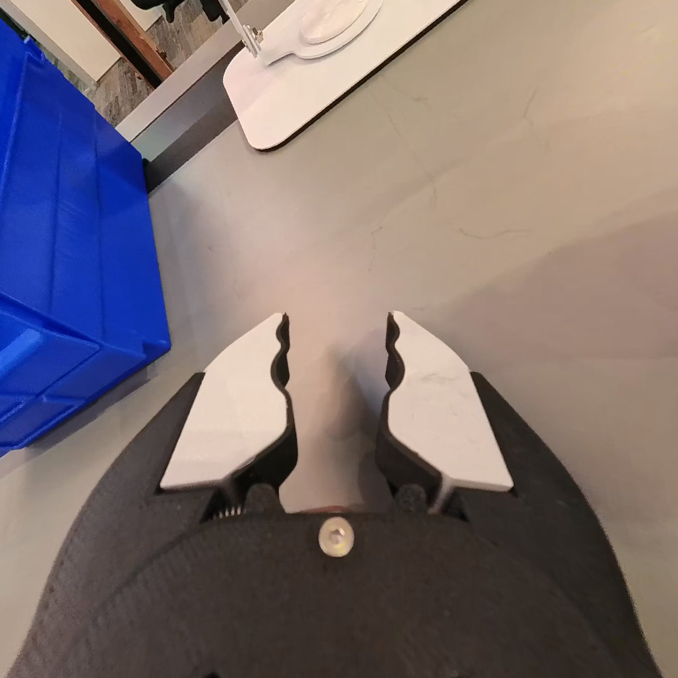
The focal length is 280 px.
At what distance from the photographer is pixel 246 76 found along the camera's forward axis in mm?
278

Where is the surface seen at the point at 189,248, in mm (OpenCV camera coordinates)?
(-128, -78, 244)

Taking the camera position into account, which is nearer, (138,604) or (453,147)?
(138,604)

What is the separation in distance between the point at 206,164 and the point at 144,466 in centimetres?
29.5

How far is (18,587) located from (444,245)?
378 millimetres

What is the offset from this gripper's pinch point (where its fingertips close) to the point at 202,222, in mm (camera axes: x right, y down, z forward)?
(-118, -91, 104)

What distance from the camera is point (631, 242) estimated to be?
4.77 inches

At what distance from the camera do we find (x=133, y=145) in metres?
0.345

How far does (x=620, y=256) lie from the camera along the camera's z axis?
12.1 centimetres

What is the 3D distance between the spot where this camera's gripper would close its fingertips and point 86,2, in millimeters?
1887

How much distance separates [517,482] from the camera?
0.200 feet

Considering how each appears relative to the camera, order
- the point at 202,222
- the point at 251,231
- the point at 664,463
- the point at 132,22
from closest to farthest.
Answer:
1. the point at 664,463
2. the point at 251,231
3. the point at 202,222
4. the point at 132,22

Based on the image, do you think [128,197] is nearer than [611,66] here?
No

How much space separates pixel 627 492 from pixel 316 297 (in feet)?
0.528

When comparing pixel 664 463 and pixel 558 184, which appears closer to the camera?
pixel 664 463

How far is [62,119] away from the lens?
0.226 m

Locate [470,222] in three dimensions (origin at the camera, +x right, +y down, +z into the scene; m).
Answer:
(0.070, -0.062, 0.152)

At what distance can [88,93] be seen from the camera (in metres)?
2.789

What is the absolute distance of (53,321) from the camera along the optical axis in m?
0.141

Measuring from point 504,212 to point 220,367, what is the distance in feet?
0.506

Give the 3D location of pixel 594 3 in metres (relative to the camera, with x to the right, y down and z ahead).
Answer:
(0.142, -0.187, 0.158)

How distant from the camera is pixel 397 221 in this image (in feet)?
0.557

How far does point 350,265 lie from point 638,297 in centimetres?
13.1

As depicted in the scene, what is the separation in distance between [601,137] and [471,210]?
0.211ft

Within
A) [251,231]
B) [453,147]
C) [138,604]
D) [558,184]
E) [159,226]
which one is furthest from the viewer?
[159,226]

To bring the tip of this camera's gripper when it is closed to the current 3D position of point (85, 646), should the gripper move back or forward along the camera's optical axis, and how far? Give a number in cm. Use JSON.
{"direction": "back", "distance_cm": 10.5}

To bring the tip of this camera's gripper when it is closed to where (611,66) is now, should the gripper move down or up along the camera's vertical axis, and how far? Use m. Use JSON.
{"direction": "up", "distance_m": 0.128}
